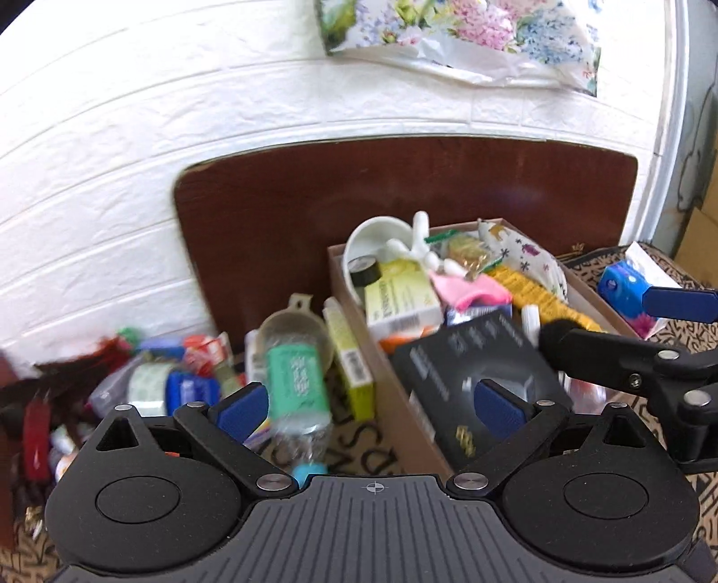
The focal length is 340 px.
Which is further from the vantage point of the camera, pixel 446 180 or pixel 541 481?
pixel 446 180

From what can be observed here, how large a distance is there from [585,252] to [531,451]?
70.1 centimetres

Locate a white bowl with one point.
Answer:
(375, 233)

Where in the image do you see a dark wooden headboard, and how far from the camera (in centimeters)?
(404,189), 38.6 centimeters

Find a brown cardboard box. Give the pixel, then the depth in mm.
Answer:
[341, 288], 358 mm

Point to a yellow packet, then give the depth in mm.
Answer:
(534, 287), 326 mm

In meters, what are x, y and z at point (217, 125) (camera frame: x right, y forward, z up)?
(-0.156, 0.279, 0.181)

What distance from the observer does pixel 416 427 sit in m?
0.223

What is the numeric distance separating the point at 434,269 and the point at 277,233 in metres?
0.177

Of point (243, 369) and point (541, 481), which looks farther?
point (243, 369)

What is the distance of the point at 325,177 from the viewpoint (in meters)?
0.343

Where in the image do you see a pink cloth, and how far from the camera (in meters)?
(471, 292), 0.287 meters

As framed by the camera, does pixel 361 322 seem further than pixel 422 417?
Yes

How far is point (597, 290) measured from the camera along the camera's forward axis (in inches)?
19.33

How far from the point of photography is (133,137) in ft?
0.796

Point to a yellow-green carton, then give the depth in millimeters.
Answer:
[400, 298], 310 millimeters

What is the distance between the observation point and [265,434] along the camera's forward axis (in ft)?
1.039

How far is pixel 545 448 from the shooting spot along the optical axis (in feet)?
0.241

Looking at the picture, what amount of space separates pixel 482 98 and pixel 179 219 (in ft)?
1.320

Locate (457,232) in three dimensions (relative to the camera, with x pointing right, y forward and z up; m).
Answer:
(0.101, 0.379, 0.084)

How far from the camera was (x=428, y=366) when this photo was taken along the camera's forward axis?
0.733 ft

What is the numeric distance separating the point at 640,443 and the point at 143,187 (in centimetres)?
41.3

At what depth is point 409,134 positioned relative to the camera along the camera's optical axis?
1.164 ft
